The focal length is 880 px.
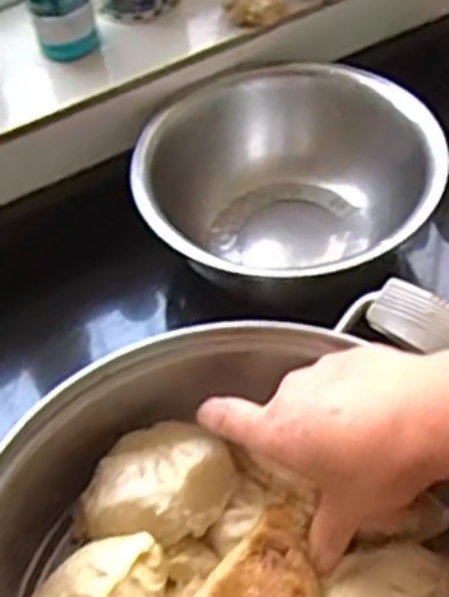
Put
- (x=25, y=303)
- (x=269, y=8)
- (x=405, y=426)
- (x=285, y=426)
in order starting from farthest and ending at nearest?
1. (x=25, y=303)
2. (x=269, y=8)
3. (x=285, y=426)
4. (x=405, y=426)

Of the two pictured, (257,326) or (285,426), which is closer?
(285,426)

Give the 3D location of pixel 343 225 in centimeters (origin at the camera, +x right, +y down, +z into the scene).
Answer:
(9.6, -5.9, 70.7)

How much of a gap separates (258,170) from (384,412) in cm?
32.8

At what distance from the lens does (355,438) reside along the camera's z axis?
1.342ft

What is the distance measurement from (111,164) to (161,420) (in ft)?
0.799

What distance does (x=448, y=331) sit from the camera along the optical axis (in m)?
0.498

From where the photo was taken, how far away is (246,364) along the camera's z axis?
0.514 meters

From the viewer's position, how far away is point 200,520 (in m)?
0.496

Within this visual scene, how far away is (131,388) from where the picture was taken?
51.2cm

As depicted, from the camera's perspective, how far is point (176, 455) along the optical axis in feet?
1.672

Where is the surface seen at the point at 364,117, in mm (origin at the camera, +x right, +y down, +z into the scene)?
(107, -138, 674)

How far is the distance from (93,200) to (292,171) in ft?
0.542

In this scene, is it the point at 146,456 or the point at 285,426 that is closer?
the point at 285,426

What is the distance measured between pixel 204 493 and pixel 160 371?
2.92 inches

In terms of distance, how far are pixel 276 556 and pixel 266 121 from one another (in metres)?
0.333

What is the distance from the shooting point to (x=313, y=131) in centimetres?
68.8

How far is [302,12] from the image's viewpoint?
0.664 meters

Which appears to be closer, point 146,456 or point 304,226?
point 146,456

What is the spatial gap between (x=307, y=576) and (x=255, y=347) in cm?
13.0

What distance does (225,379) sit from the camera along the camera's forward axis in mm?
518

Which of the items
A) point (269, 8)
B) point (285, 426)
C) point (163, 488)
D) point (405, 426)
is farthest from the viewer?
point (269, 8)

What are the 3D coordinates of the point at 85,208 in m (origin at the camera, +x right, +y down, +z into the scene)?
(-0.116, -0.075, 0.731)
